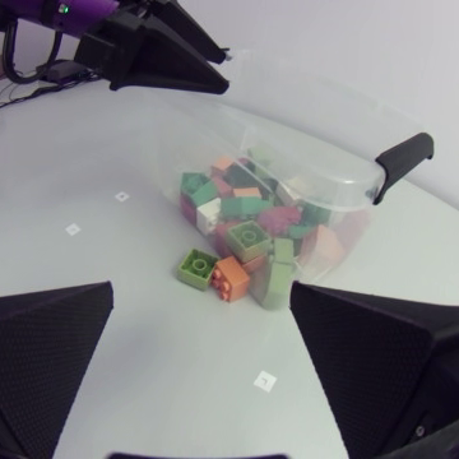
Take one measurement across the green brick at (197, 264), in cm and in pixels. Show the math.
Actual span ≈ 3.8 cm
Opposite edges: (190, 285), (203, 251)
Apparent span = √((203 - 190)² + (285 - 251)²) = 36 px
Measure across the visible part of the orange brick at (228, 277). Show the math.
Actual span ≈ 4.2 cm
Opposite edges: (217, 261), (242, 296)
Apparent span = √((242 - 217)² + (296 - 261)²) = 43 px
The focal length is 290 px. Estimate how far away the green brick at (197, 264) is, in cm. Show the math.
Distance = focal length · actual span / apparent span = 290 · 3.8 / 36 = 30.6 cm
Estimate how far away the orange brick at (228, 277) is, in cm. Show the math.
Distance = focal length · actual span / apparent span = 290 · 4.2 / 43 = 28.3 cm
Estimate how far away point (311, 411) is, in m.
0.193
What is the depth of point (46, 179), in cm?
42.4
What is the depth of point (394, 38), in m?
0.350
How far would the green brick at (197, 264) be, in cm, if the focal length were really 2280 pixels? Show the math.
Distance = focal length · actual span / apparent span = 2280 · 3.8 / 36 = 240.7 cm
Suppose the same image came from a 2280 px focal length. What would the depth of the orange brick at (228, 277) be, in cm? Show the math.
Distance = focal length · actual span / apparent span = 2280 · 4.2 / 43 = 222.7 cm
